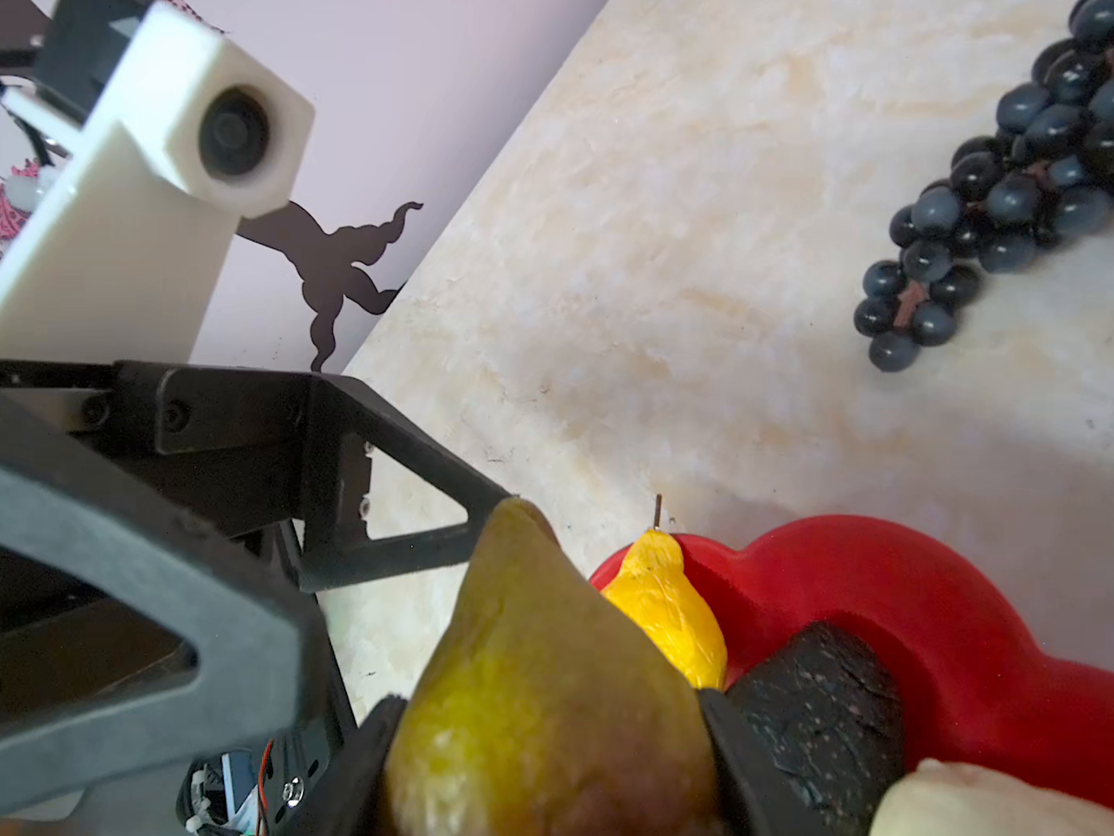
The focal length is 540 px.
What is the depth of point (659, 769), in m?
0.066
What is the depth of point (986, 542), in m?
0.203
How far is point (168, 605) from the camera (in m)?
0.071
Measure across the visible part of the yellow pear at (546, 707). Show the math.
Actual span ~ 4.0 cm
Edges: (407, 707), (698, 707)
Span in pixels = 698 - 407 = 291 px
